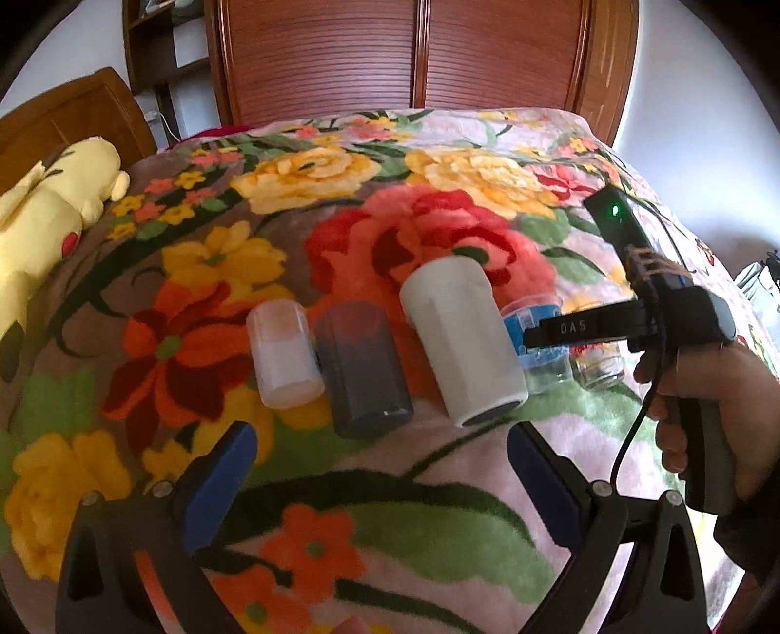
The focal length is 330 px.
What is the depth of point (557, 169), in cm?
53.9
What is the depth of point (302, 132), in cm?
55.6
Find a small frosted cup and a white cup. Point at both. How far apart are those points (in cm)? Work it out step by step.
Small frosted cup: pixel (283, 356), depth ≈ 22.5 cm
White cup: pixel (463, 342), depth ≈ 22.2 cm
Gap across the image ≈ 12.5 cm
Depth gap = 22.5 - 22.2 = 0.3 cm
Total distance = √(gap across the image² + depth gap²) = √(12.5² + 0.3²) = 12.5 cm
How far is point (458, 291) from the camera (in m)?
0.23
